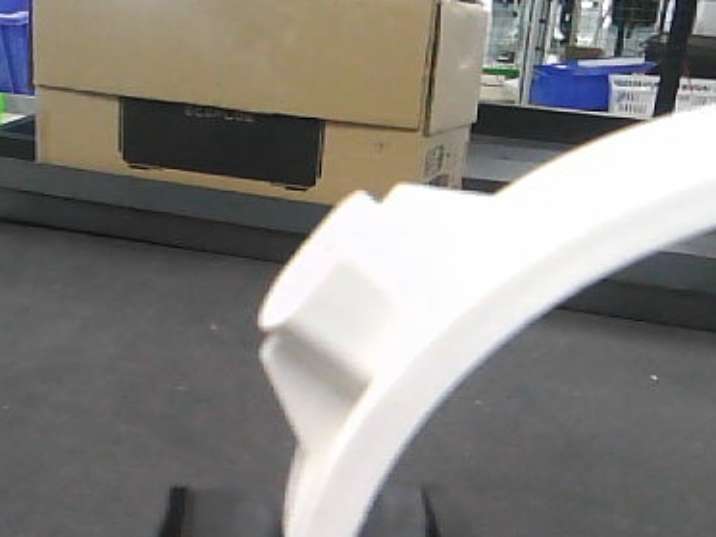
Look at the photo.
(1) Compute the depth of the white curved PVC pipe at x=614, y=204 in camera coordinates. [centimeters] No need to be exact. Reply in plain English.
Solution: The depth of the white curved PVC pipe at x=614, y=204 is 8 centimeters.
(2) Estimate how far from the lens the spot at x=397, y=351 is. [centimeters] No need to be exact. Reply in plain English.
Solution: The estimated depth of the spot at x=397, y=351 from the camera is 9 centimeters.
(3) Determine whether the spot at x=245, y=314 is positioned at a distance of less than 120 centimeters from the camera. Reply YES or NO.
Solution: YES
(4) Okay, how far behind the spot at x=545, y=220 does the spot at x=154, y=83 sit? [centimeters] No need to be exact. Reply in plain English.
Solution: Relative to the spot at x=545, y=220, the spot at x=154, y=83 is further back by 94 centimeters.
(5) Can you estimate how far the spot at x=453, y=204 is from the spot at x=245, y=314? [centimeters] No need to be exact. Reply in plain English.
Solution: The spot at x=453, y=204 lies at a distance from the spot at x=245, y=314 of about 83 centimeters.
